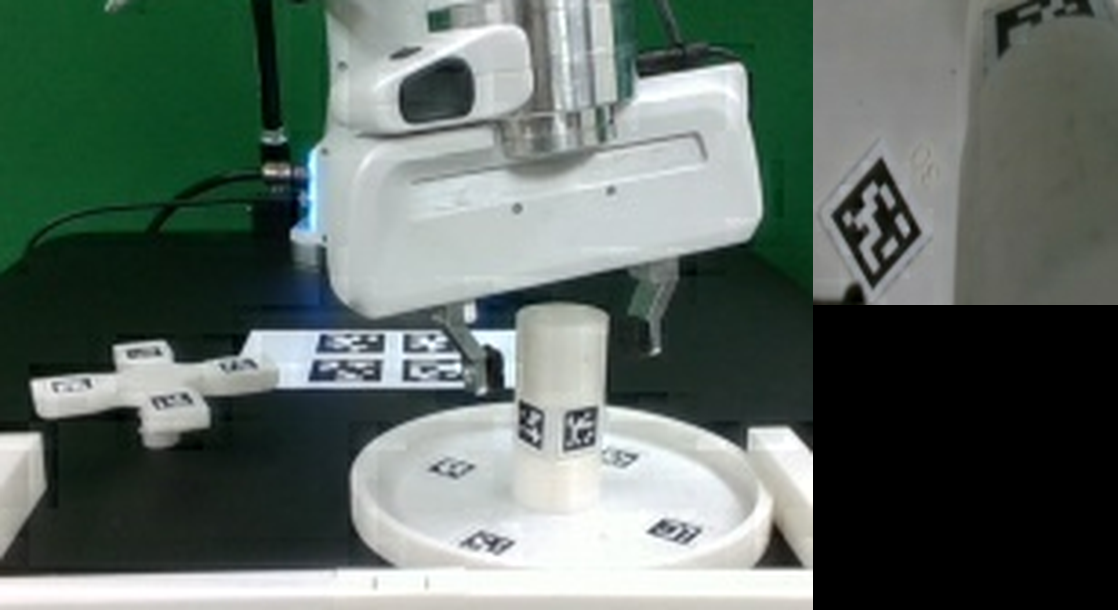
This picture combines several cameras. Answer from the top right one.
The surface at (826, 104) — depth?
147 mm
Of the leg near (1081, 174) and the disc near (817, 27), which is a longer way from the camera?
The disc
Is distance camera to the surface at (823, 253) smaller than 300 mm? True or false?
True
